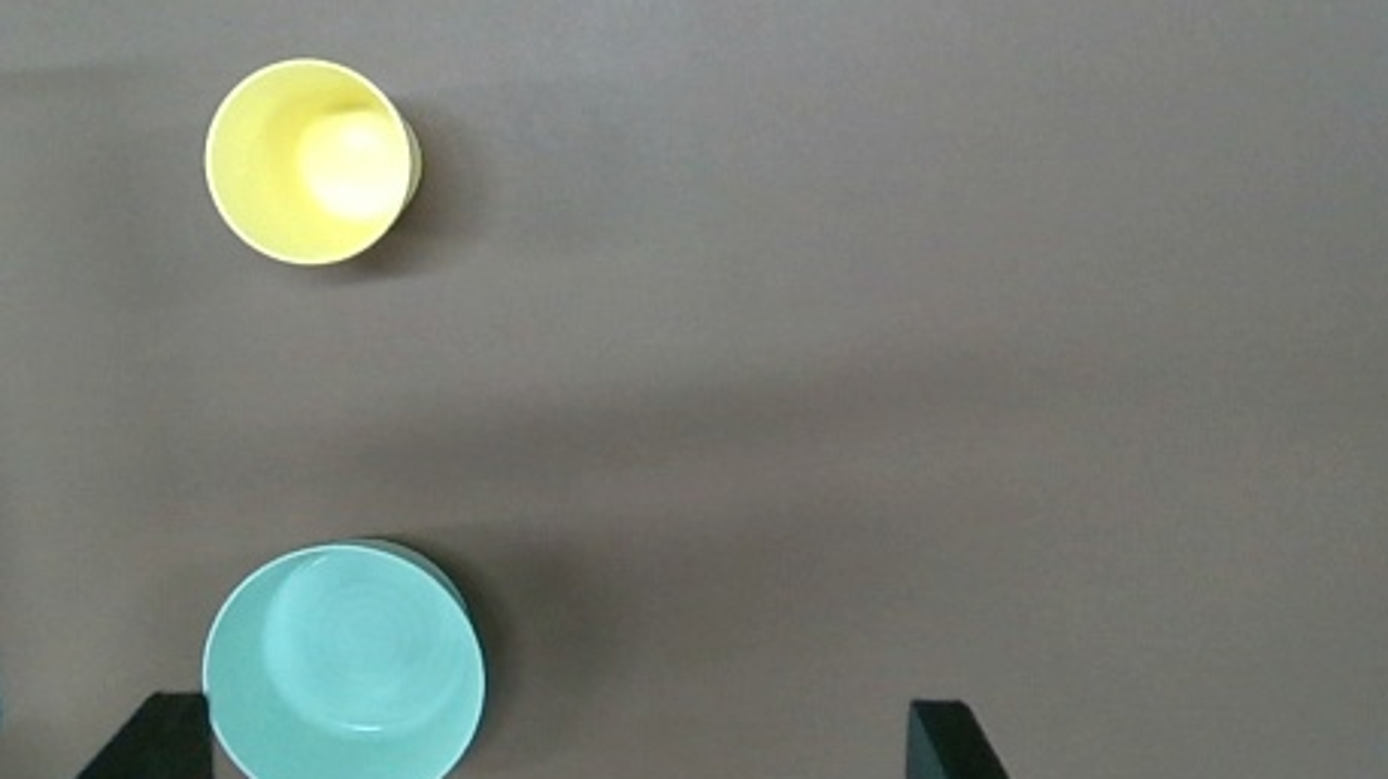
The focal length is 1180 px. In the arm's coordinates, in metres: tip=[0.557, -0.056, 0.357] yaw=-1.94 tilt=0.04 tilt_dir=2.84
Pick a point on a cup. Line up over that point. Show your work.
Cup: pixel (310, 153)
Spot straight below the gripper: (616, 310)
Error right in the picture ≈ -0.133 m
Error up in the picture ≈ 0.073 m
Picture right, in the arm's axes = (cos(yaw), sin(yaw)) = (cos(-1.94), sin(-1.94)) = (-0.361, -0.933)
Picture up, in the arm's axes = (-sin(yaw), cos(yaw)) = (0.933, -0.361)
Move = error right × picture right + error up × picture up = -0.133 × (-0.361, -0.933) + 0.073 × (0.933, -0.361) = (0.116, 0.098) m
New position = tip + move = (0.557, -0.056) + (0.116, 0.098) = (0.673, 0.042) m
Length of the move = √(0.116² + 0.098²) = 0.152 m
Already lined up (within 0.02 m)? 0.152 ≥ 0.02, so no
